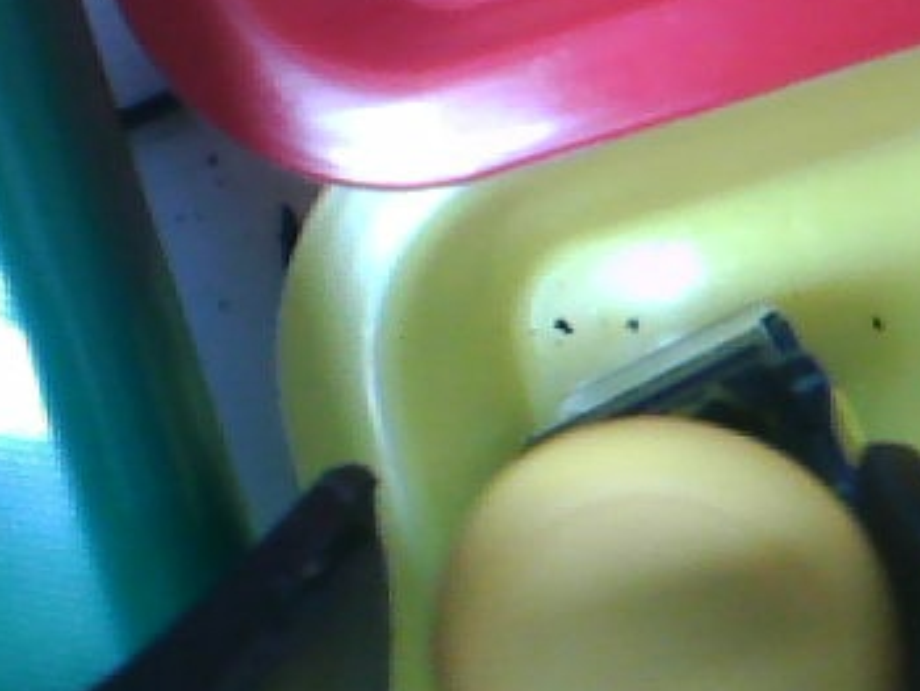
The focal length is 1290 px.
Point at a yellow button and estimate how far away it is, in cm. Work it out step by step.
Position in the image: (666, 634)
Opposite edges: (440, 641), (897, 641)
Span in pixels = 897 - 440 = 457 px
Physical span: about 3.7 cm
Depth = focal length * physical span / span in pixels = 1290 * 3.7 / 457 = 10.4 cm
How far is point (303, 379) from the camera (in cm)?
15.6
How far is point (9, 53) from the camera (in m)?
0.121
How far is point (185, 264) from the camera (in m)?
0.185
